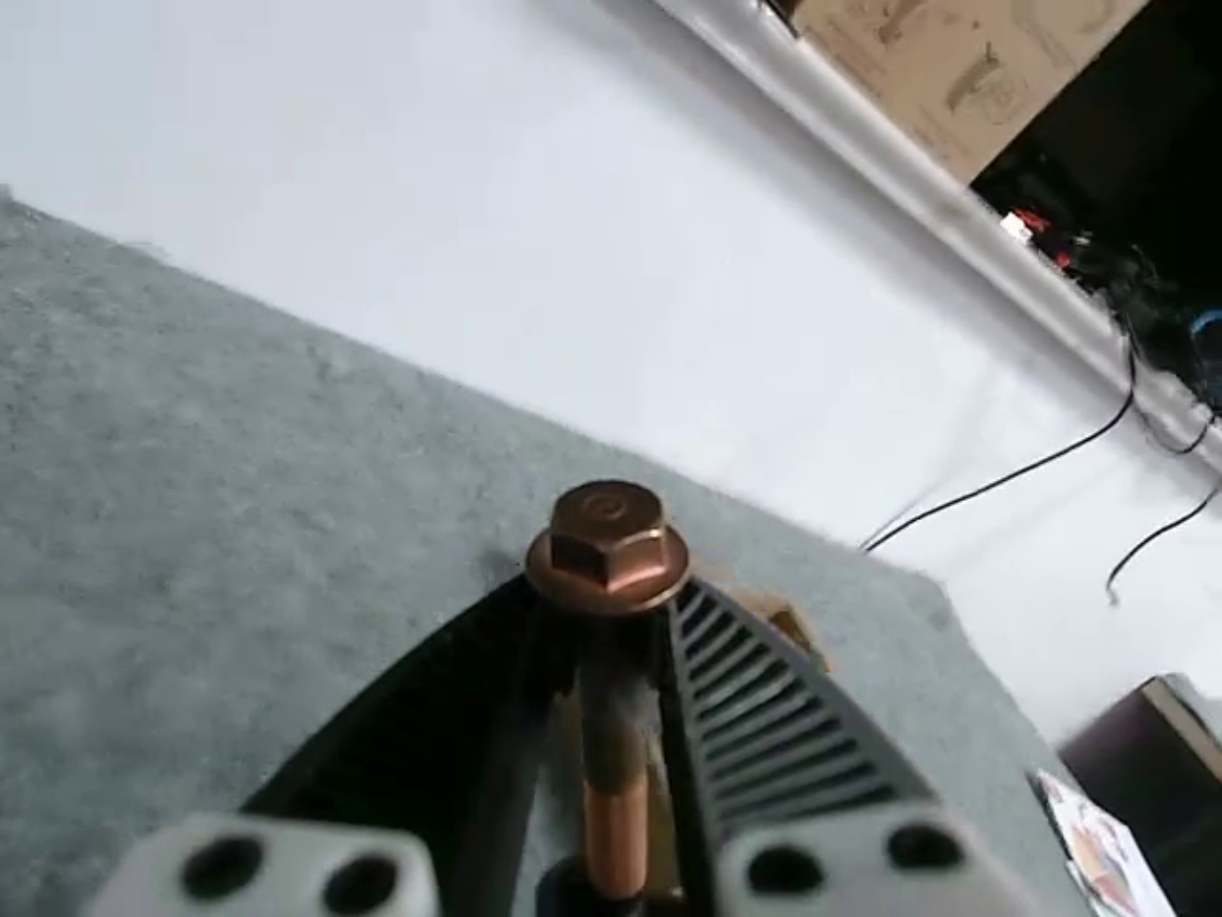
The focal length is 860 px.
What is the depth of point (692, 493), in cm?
63.1
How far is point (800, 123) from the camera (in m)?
0.491
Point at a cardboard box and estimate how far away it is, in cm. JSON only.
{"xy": [961, 71], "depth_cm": 54.0}
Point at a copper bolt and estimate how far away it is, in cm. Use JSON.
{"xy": [608, 554], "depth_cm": 11.3}
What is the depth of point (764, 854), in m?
0.074
